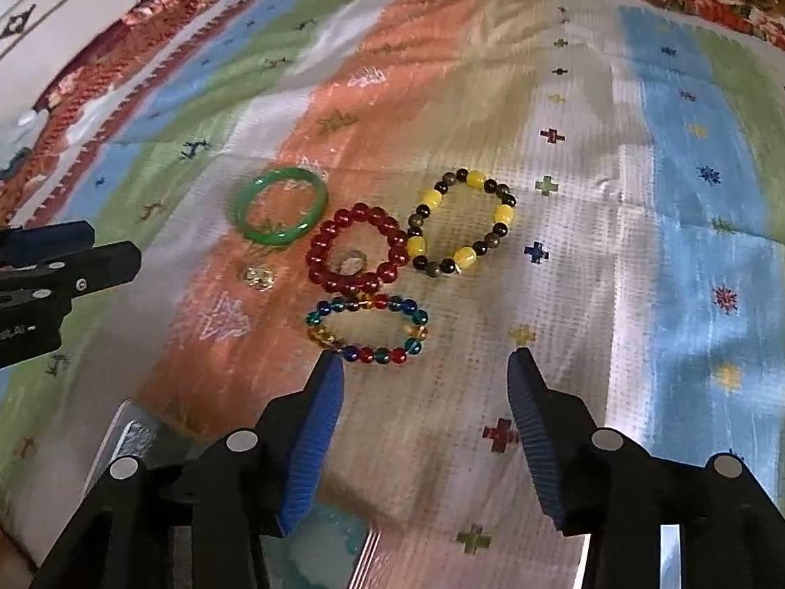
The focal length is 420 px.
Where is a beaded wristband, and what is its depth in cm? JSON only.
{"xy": [465, 256], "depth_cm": 26.0}
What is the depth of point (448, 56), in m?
0.406
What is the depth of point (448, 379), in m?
0.225
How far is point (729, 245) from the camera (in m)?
0.252
